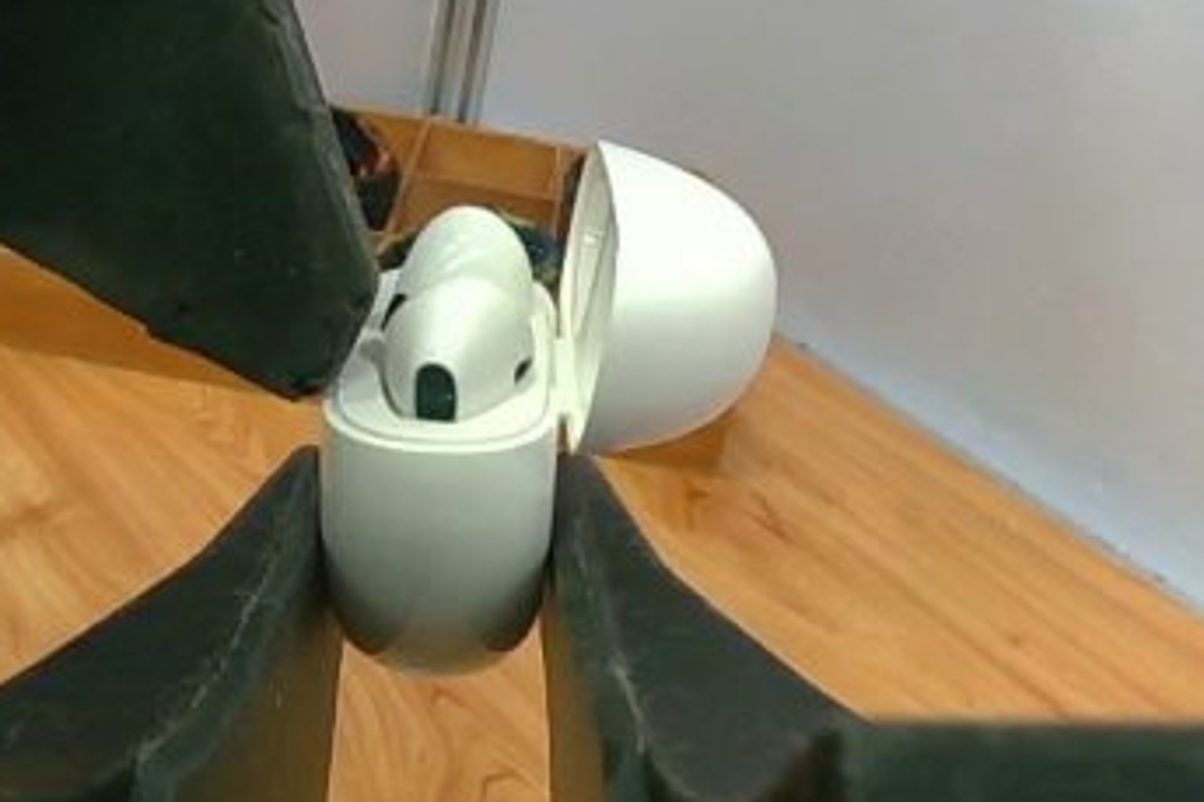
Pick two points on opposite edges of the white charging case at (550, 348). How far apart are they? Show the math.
True size ~ 4.8 cm
Endpoints: (333, 590), (703, 179)
Apparent size = sqrt((703 - 333)**2 + (590 - 179)**2) = 553 px
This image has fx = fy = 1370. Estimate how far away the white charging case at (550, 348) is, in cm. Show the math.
Distance = focal length * true size / apparent size = 1370 * 4.8 / 553 = 11.9 cm
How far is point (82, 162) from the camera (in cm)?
12.4
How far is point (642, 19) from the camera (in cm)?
85.5
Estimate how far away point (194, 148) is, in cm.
12.1
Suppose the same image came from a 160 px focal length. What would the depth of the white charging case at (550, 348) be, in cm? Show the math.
Distance = focal length * true size / apparent size = 160 * 4.8 / 553 = 1.4 cm
